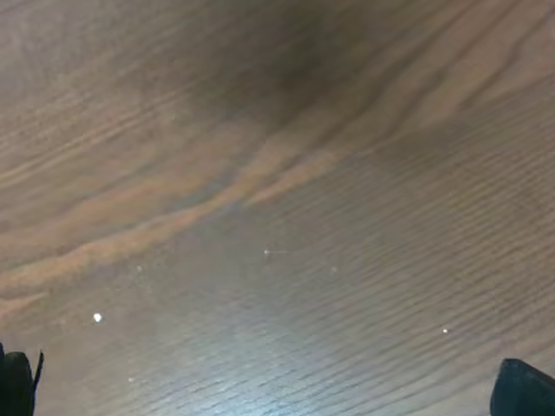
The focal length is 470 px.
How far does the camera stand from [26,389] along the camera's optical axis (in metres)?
0.091

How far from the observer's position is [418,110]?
28.5cm

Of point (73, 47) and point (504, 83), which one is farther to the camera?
point (73, 47)

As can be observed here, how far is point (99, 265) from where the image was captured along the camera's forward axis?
0.291 meters

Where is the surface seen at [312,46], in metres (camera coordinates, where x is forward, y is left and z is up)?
(0.296, -0.022, 0.102)

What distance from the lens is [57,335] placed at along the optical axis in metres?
0.289

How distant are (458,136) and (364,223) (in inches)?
3.01

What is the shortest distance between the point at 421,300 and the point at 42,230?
0.796 ft

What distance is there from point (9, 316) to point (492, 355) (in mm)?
299

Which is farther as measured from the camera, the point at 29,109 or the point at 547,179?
the point at 29,109

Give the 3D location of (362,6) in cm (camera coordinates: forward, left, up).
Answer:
(29.6, -5.3, 12.6)

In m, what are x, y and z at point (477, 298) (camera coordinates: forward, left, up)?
(0.270, -0.115, -0.052)

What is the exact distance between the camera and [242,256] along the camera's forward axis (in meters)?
0.284

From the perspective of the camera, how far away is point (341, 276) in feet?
0.912

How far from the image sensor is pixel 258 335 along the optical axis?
0.278m

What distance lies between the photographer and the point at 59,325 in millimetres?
289

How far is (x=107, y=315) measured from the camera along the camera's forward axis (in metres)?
0.287

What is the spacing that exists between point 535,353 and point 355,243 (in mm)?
118

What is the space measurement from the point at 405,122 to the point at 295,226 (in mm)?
92

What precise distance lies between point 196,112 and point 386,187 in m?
0.128
